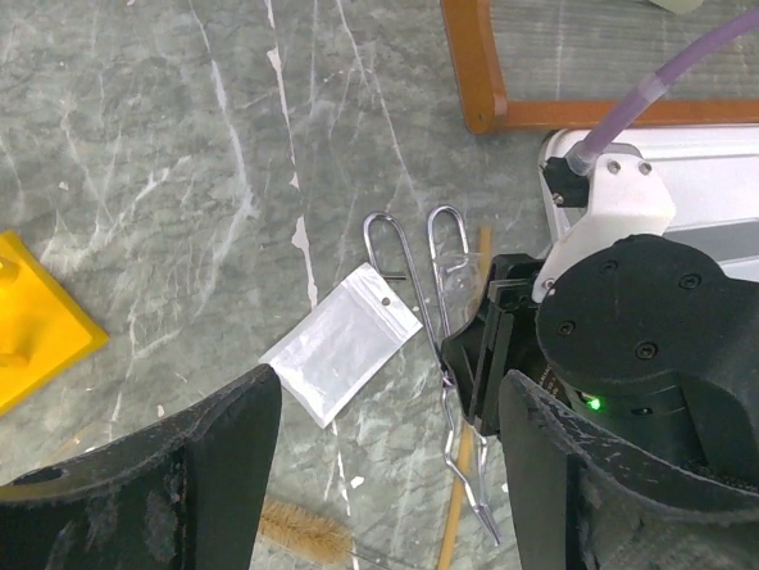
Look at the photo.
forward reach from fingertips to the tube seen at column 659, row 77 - 12.6 centimetres.
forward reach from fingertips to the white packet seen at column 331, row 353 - 12.3 centimetres.
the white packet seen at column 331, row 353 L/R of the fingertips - Left.
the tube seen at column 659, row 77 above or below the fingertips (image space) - Above.
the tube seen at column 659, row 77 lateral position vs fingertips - Right by 10.2 centimetres.
